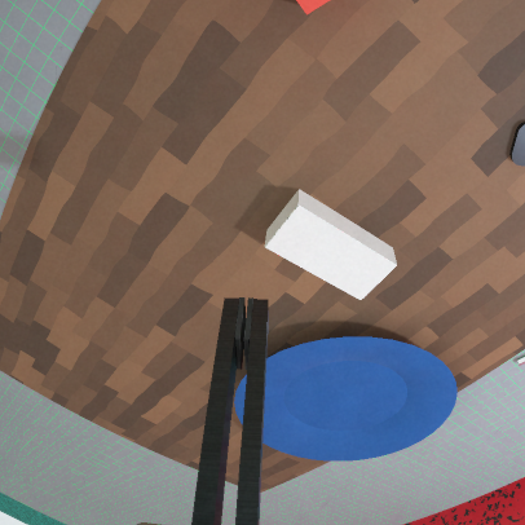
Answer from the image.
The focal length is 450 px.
how far ahead along the gripper direction is the plate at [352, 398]
Round it.
0.10 m
how far ahead along the gripper direction is the block at [330, 246]
Round it.
0.08 m
how far ahead along the gripper direction is the surface at [276, 396]
Round it.
0.10 m
